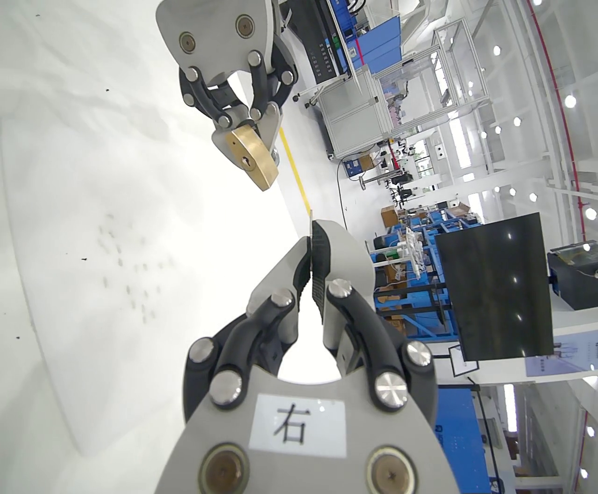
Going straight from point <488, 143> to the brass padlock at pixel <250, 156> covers 6.945 m.
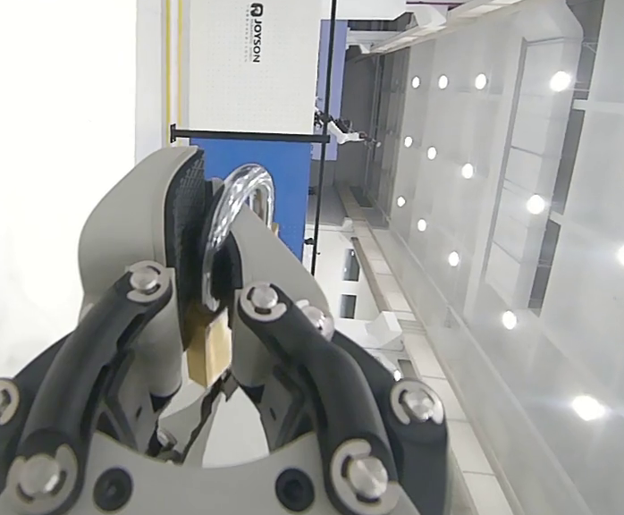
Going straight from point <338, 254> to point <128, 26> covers 9.739 m.
